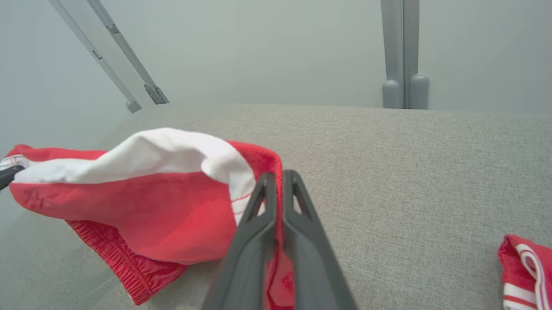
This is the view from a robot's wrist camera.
1. Tell me the distance between the camera and point (376, 165).
Approx. 32.1 cm
2. Tell me the distance between the camera and point (68, 286).
Approx. 36.5 cm
3. Tell me the distance between the camera and point (367, 163).
Approx. 32.9 cm
4. Tell me the distance between the camera and point (248, 83).
Approx. 86.3 cm
5. Tell me the distance between the camera and point (305, 257).
Approx. 6.8 cm
6. Tell me the distance between the camera and point (510, 187).
Approx. 25.4 cm
